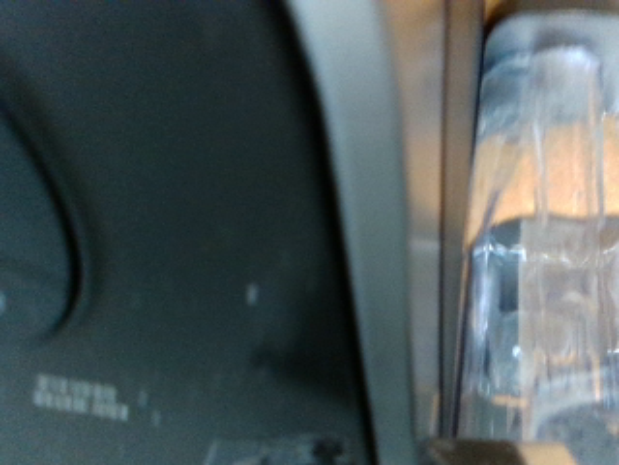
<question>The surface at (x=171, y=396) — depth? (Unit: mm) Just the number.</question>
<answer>71</answer>
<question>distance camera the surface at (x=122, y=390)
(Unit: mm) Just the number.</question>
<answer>73</answer>
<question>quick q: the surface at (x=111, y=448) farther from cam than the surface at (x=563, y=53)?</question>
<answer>no</answer>
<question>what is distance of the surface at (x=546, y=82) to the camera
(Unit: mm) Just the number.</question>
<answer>287</answer>
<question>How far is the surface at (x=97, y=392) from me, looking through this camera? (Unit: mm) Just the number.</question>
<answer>75</answer>
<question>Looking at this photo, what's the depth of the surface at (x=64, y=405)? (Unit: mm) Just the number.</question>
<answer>81</answer>
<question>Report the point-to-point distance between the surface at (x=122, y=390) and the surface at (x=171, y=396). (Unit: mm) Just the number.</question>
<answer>7</answer>
